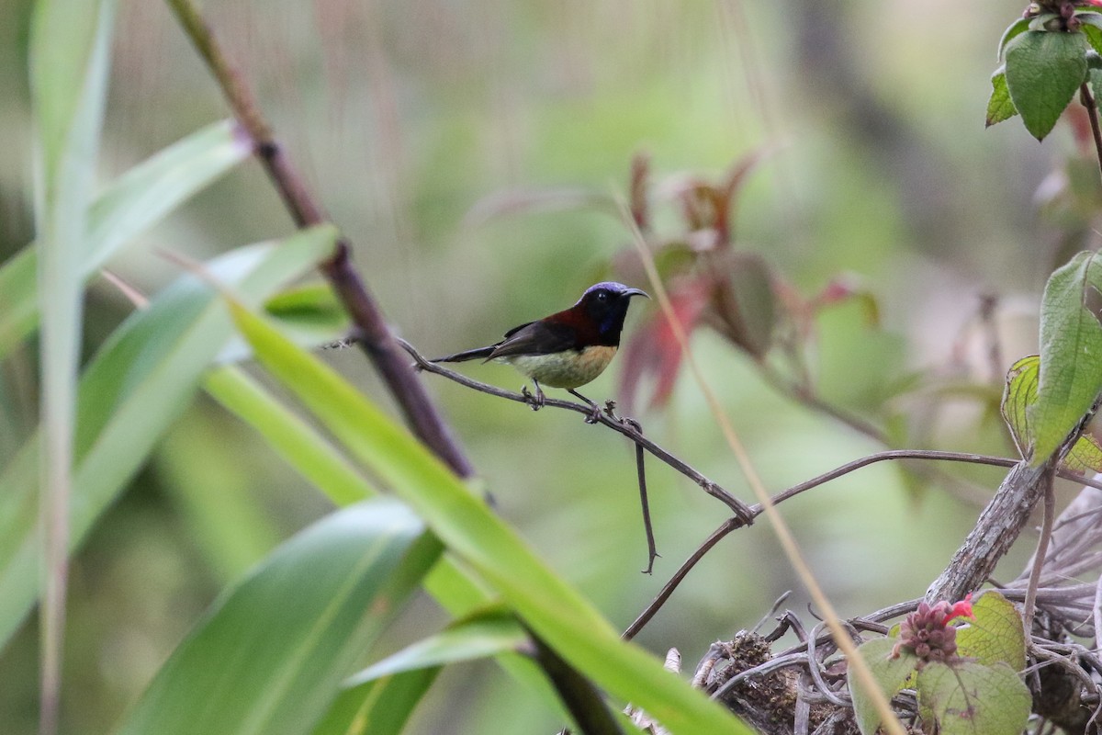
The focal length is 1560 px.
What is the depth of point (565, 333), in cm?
67.3
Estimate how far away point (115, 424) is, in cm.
36.2
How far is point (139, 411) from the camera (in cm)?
36.4
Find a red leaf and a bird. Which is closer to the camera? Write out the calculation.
Red leaf: pixel (661, 346), depth ≈ 74.2 cm
Bird: pixel (564, 343), depth ≈ 67.1 cm
Comparison: 67.1 < 74.2
Closer to the camera: bird
